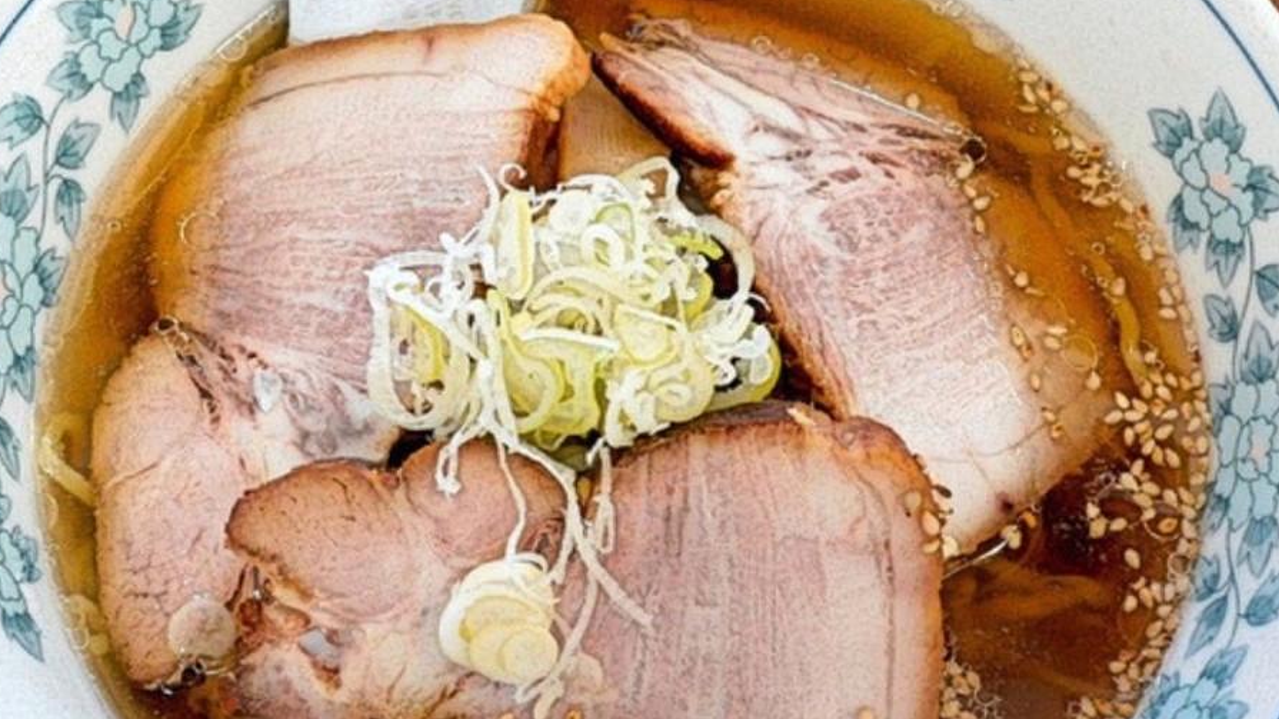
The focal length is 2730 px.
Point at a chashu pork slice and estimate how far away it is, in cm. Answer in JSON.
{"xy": [690, 549], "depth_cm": 37.9}
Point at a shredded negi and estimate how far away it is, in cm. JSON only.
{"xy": [566, 342], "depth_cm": 37.6}
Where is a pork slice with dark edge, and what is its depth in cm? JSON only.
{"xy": [885, 265], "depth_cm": 40.5}
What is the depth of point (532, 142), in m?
0.404
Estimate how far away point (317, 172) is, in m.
0.409
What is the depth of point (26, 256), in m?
0.393
